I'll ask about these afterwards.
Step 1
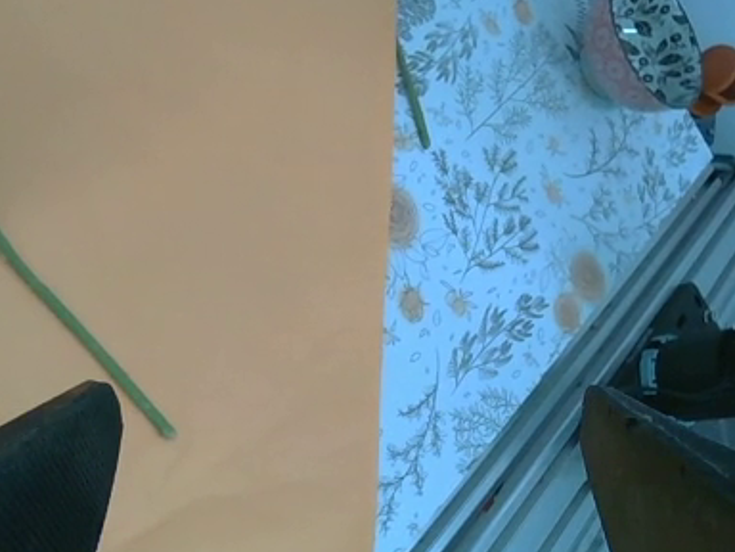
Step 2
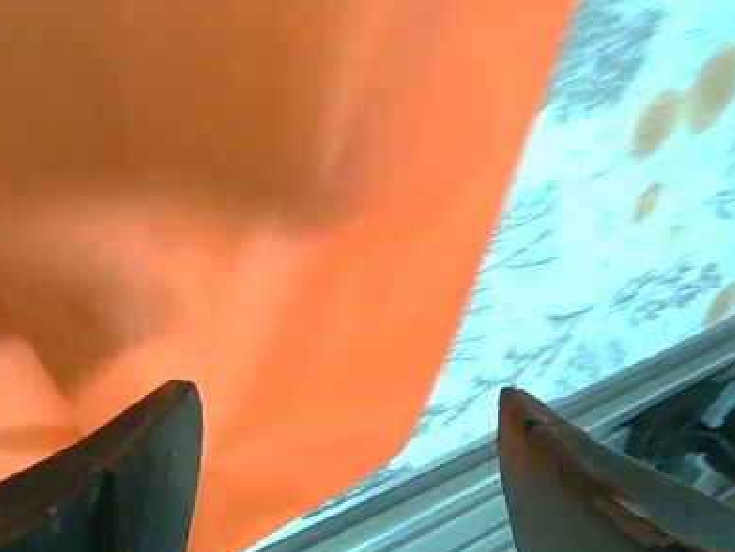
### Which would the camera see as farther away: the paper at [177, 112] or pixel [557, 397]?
pixel [557, 397]

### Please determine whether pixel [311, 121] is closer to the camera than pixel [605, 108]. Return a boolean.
true

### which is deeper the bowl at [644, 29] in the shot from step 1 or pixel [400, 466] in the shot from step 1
bowl at [644, 29] in the shot from step 1

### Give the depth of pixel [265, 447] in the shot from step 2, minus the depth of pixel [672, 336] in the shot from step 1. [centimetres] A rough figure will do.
-35

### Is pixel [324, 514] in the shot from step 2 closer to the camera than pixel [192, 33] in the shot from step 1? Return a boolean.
true

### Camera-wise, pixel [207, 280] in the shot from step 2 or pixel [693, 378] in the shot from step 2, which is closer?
pixel [207, 280] in the shot from step 2

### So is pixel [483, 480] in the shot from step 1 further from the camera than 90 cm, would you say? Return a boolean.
false

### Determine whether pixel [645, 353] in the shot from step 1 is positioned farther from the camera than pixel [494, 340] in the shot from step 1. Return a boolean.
true

